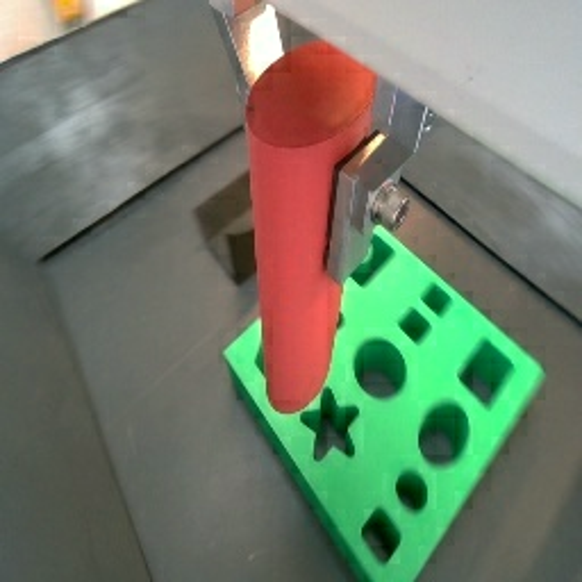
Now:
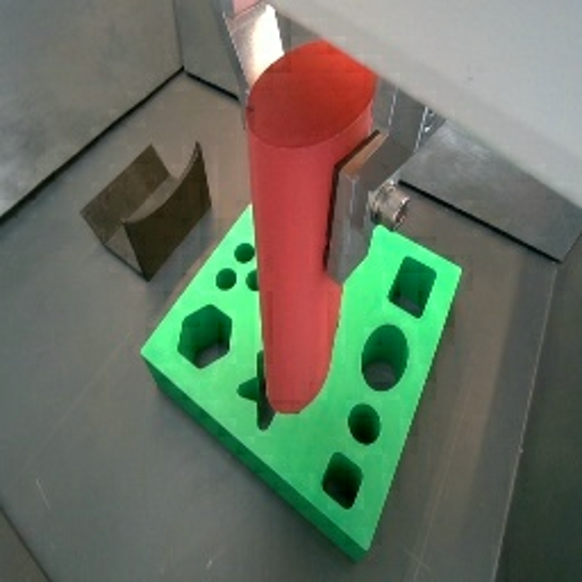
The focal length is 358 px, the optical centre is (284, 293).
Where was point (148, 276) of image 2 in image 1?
[239, 281]
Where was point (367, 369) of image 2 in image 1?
[425, 435]
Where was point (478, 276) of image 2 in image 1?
[565, 380]
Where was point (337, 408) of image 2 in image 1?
[387, 464]
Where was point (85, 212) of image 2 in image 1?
[198, 210]
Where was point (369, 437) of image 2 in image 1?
[414, 504]
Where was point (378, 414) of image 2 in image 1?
[426, 485]
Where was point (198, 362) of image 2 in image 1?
hidden
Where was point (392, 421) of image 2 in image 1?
[439, 497]
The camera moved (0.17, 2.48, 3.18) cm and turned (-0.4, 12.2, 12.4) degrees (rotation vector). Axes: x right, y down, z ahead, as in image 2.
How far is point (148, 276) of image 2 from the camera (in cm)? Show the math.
Match in image 1: (239, 281)
Lens distortion: small
Corrected for the turn = (239, 281) rotated by (0.4, -12.2, -12.4) degrees = (157, 297)
Shift in y = 297 - 276 = 21 px
Pixels from centre = 297 - 293 = 4 px
Depth = (focal length × move down - pixels from centre × move ahead) / shift = (358 × 2.48 - 4 × 3.18) / 21 = (887.84 - 12.72) / 21 = 875.12 / 21 = 41.7 cm
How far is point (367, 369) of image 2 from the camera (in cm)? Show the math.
Match in image 1: (425, 435)
Lens distortion: small, but non-square pixels can throw off triangulation
Estimated depth ≈ 36.4 cm
